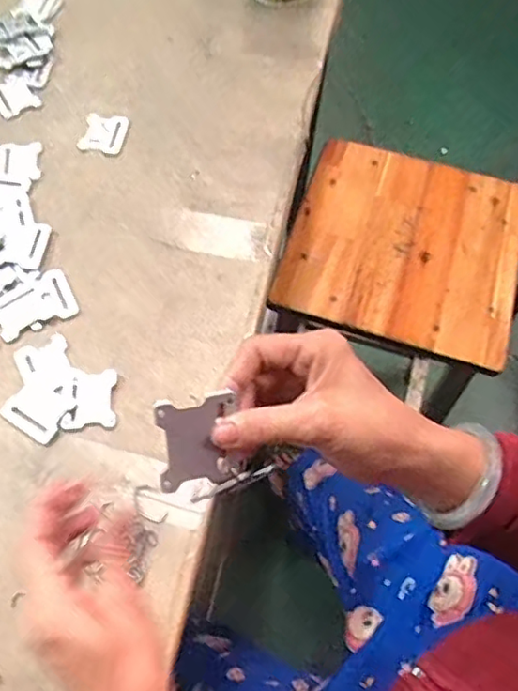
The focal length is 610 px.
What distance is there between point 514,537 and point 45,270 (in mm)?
442

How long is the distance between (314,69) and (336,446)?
539 millimetres

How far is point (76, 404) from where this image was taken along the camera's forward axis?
50.2 centimetres

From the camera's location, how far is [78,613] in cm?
30.3

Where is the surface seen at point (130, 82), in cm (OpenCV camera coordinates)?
(-14.4, -29.6, 68.1)

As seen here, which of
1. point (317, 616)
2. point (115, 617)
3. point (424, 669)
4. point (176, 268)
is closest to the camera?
point (115, 617)

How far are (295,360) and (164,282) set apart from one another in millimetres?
267

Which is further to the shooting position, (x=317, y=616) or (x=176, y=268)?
(x=317, y=616)

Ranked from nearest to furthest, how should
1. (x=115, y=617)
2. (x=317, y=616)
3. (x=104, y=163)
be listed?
(x=115, y=617)
(x=104, y=163)
(x=317, y=616)

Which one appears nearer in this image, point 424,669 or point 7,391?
point 424,669

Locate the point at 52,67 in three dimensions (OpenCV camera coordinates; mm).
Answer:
(-233, -313, 680)

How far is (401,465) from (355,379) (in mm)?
53

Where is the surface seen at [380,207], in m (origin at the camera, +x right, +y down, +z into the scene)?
(0.164, -0.186, 0.827)

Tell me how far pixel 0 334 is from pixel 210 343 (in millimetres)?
185

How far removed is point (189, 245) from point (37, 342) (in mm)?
167

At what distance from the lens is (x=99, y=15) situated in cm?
72.6

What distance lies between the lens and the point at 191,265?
1.881 ft

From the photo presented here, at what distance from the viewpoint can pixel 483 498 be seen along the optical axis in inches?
13.65

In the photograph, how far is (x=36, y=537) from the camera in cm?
32.3

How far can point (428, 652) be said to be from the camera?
0.47 meters

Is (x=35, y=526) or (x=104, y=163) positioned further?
(x=104, y=163)

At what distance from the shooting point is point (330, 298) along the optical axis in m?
0.76

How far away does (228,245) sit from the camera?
58.5 cm
